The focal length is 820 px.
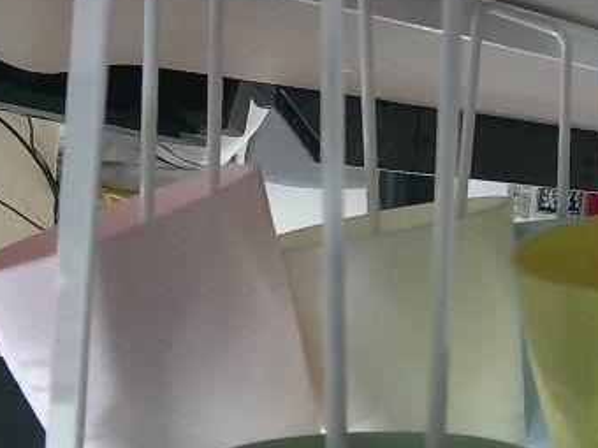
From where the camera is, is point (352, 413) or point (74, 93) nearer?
point (74, 93)

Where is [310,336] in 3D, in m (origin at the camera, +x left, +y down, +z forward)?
(-0.003, 0.029, 0.209)

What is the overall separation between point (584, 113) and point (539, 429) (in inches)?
13.96

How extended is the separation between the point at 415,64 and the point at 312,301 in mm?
229

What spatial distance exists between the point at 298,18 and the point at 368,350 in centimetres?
17.3

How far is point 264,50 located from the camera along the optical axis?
16.00 inches

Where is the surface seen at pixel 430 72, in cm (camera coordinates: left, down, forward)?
(-7.0, -8.1, 43.3)

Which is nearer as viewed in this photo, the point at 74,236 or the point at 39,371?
the point at 74,236

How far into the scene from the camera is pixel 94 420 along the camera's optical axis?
0.174m

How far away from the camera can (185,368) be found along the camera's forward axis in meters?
0.175

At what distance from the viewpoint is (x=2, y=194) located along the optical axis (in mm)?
1032

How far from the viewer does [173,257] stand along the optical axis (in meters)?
0.170

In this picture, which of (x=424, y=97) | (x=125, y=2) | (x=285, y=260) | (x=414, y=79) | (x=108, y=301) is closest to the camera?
(x=108, y=301)

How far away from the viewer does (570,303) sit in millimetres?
145

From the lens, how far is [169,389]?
175 mm

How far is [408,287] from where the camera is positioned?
205 millimetres

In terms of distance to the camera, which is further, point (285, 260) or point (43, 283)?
point (285, 260)

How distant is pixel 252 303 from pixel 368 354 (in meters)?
0.041

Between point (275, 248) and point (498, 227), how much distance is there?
62mm

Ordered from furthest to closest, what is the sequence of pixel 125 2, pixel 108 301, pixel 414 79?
pixel 414 79 > pixel 125 2 > pixel 108 301

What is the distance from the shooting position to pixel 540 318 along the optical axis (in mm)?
155

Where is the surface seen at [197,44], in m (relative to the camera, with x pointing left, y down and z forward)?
(0.051, -0.090, 0.408)

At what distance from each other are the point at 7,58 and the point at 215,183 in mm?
303
